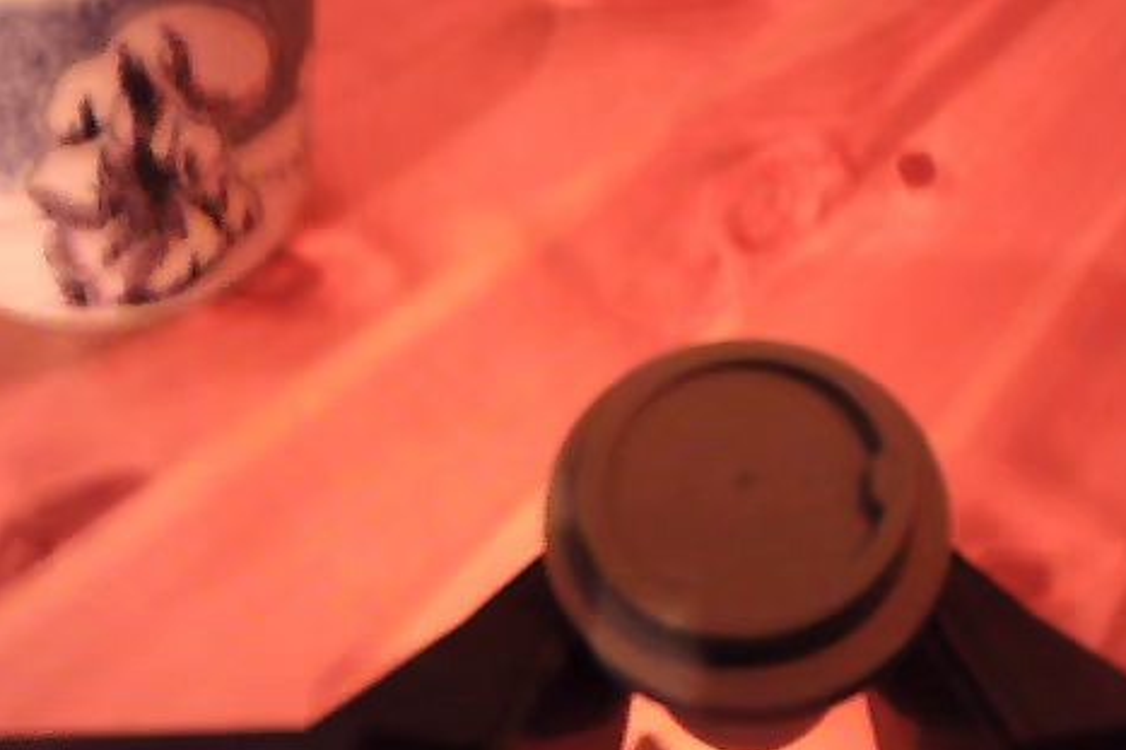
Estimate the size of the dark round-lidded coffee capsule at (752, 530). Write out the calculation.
Physical size: about 3.3 cm
Endpoints: (548, 530), (946, 530)
Size in pixels = 946 - 548 = 398 px
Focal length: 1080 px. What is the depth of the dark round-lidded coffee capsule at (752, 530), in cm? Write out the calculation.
Distance from the camera = focal length * physical size / size in pixels = 1080 * 3.3 / 398 = 9.0 cm
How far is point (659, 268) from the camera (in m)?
0.231
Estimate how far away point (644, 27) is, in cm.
27.5
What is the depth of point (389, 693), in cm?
8.3
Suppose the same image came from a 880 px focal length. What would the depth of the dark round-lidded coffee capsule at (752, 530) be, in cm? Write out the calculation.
Distance from the camera = focal length * physical size / size in pixels = 880 * 3.3 / 398 = 7.3 cm
